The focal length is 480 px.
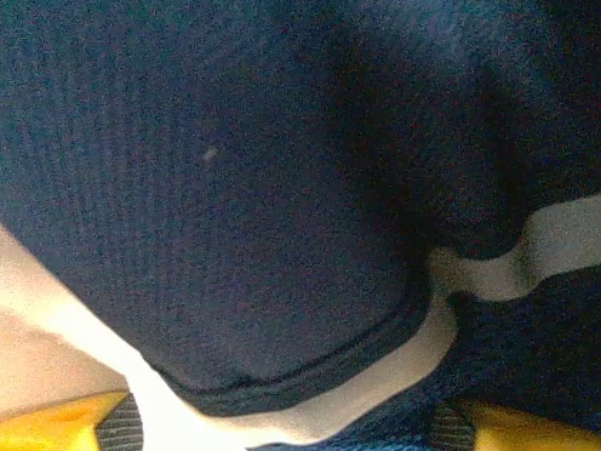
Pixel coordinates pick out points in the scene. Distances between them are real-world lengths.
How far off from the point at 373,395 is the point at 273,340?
0.021m

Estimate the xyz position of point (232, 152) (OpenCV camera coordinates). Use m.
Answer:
(-0.009, -0.009, 0.062)

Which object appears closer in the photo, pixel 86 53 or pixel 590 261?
pixel 86 53

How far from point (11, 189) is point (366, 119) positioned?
0.049 metres

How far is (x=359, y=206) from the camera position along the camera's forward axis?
69 millimetres

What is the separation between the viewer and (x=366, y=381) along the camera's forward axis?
0.079 meters

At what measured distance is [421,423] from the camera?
86 millimetres

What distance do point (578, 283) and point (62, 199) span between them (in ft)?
0.259

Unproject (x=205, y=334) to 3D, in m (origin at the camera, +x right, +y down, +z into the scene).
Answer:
(-0.015, 0.017, 0.072)

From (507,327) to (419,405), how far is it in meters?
0.020

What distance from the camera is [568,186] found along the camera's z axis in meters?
0.071

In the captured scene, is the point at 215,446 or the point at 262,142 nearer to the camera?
the point at 262,142

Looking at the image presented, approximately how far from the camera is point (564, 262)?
77 mm

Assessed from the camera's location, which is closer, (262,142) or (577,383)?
(262,142)

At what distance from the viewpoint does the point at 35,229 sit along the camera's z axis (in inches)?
2.57

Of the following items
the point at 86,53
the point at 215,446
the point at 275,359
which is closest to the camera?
the point at 86,53

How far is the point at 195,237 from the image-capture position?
65 millimetres

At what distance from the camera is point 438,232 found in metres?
0.075

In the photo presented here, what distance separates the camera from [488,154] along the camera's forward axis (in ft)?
0.229

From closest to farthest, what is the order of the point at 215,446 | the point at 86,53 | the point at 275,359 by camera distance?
1. the point at 86,53
2. the point at 275,359
3. the point at 215,446

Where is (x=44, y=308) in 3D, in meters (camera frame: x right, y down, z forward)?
(-0.042, 0.014, 0.076)

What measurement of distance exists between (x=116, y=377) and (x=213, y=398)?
0.064 feet
